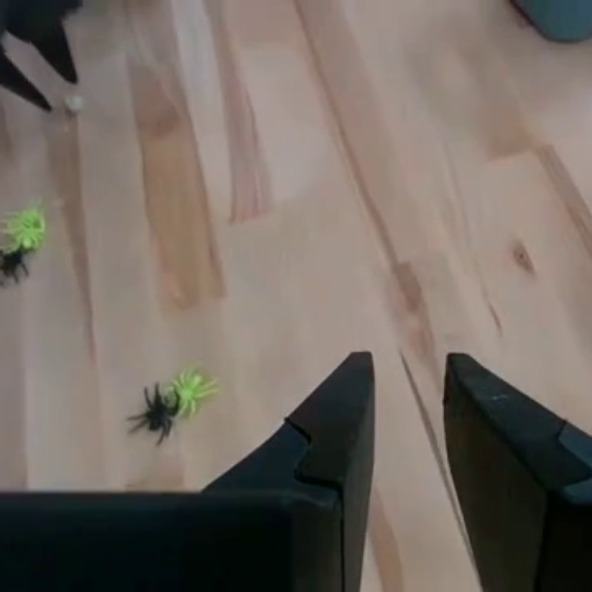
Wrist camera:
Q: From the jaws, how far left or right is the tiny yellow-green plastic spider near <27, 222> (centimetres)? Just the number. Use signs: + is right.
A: -24.6
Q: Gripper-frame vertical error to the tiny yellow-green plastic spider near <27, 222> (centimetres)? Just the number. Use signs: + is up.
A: -2.7
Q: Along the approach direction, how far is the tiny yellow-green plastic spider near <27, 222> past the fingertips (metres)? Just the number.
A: 0.262
